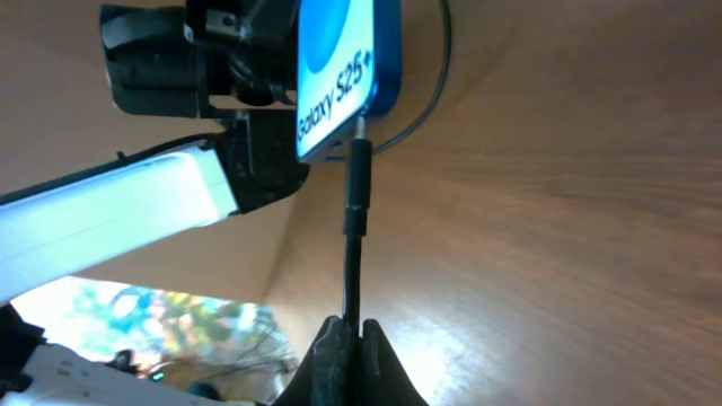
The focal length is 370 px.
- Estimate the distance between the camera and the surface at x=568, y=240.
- About 30.2 centimeters.
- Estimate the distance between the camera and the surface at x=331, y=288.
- About 62.3 centimeters.
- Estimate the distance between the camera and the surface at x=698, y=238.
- About 23.2 centimeters.
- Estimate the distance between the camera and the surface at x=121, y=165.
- About 23.8 centimeters.
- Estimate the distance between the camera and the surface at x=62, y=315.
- About 197.2 centimeters.
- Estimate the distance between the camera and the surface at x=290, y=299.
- About 75.5 centimeters.
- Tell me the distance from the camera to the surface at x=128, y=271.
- About 72.8 centimeters.
